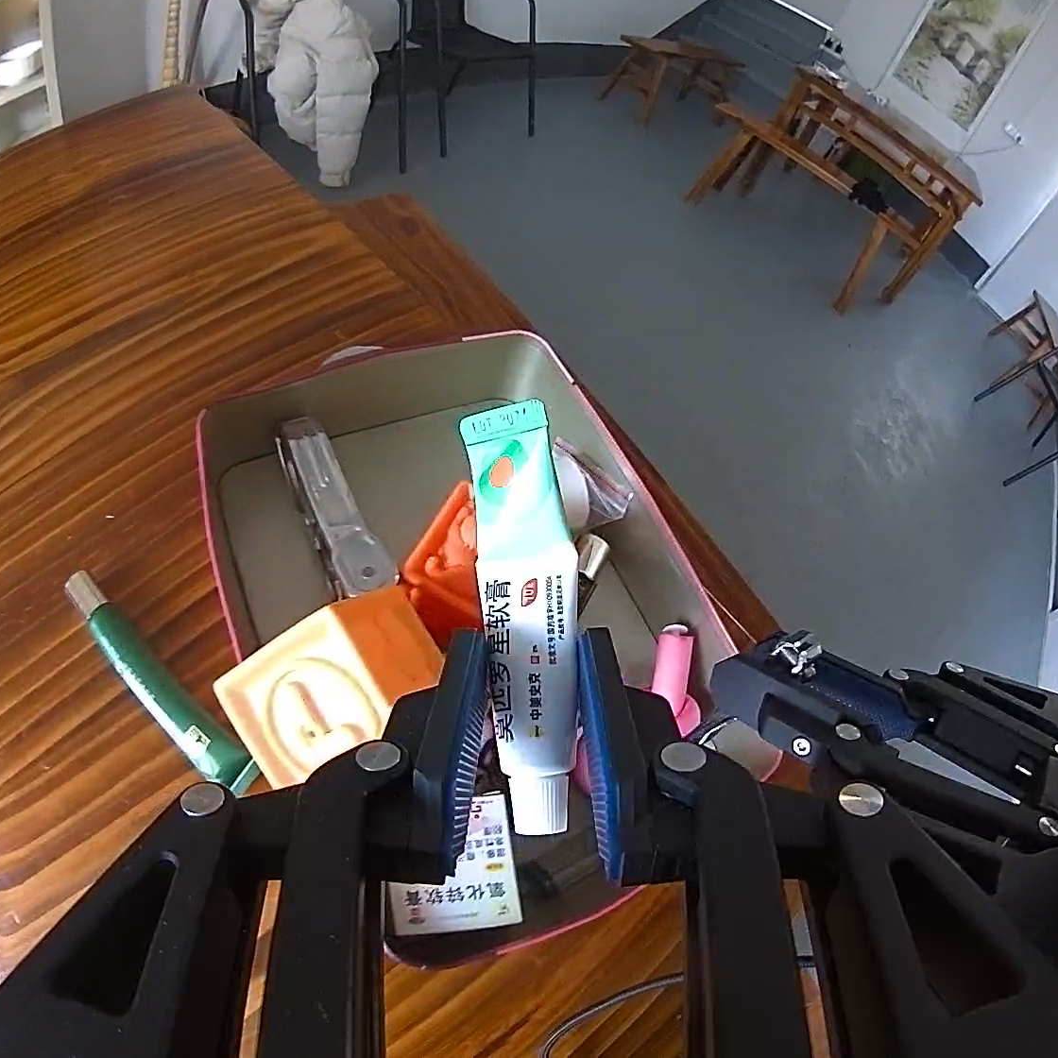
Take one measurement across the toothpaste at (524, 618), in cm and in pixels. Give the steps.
Actual span ≈ 1.8 cm
Opposite edges: (485, 623), (576, 613)
Span in the image = sqrt((576 - 485)^2 + (623 - 613)^2) = 92 px
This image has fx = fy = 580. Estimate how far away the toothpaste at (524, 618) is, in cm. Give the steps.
Depth = focal length * actual span / span in the image = 580 * 1.8 / 92 = 11.3 cm
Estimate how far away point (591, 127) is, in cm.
232.8
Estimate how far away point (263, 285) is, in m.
0.342
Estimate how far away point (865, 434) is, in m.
1.665
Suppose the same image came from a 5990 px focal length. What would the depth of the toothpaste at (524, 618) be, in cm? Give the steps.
Depth = focal length * actual span / span in the image = 5990 * 1.8 / 92 = 117.2 cm
